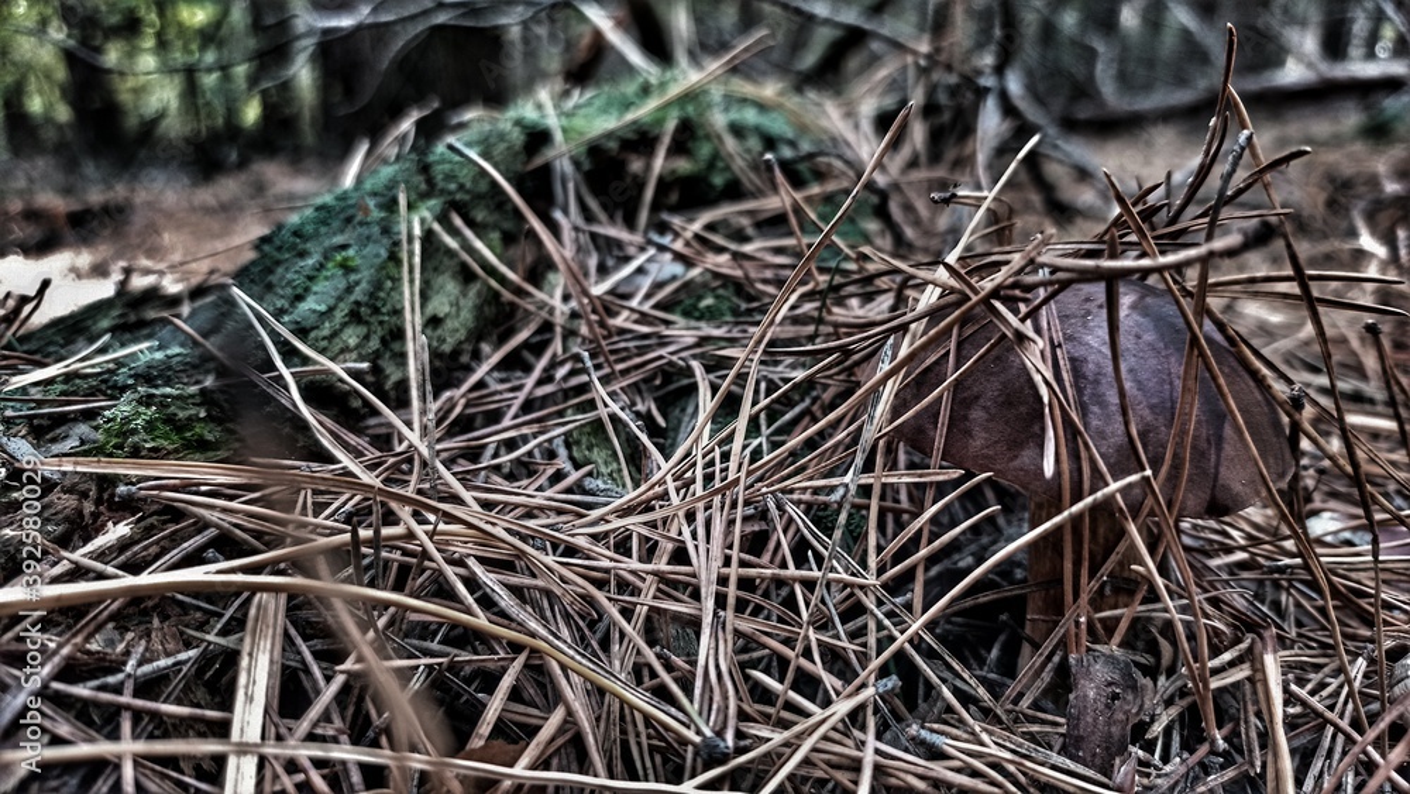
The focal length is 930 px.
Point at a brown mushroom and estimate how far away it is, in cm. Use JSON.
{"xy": [1037, 446], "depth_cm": 14.5}
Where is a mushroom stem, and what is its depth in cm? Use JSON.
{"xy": [1075, 573], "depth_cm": 17.2}
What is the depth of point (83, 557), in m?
0.137
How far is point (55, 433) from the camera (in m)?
0.155
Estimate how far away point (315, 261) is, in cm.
20.3
